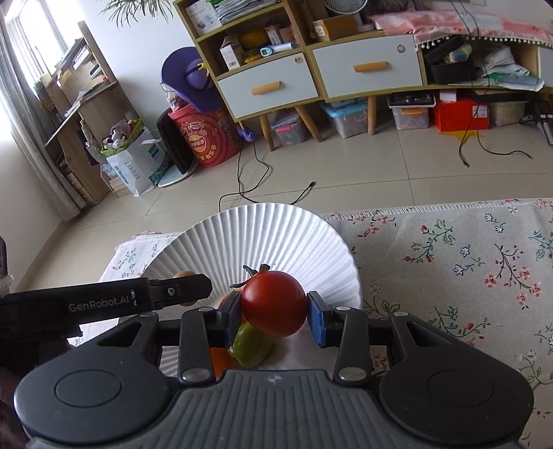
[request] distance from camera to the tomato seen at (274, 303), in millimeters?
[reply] ~123 mm
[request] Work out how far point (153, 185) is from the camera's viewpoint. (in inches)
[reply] ~55.8 in
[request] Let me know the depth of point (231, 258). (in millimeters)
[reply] ~234 mm
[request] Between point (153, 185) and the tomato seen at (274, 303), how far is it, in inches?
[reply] ~59.3 in
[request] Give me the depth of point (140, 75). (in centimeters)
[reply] ~118.8 cm
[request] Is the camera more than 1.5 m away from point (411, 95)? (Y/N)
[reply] N
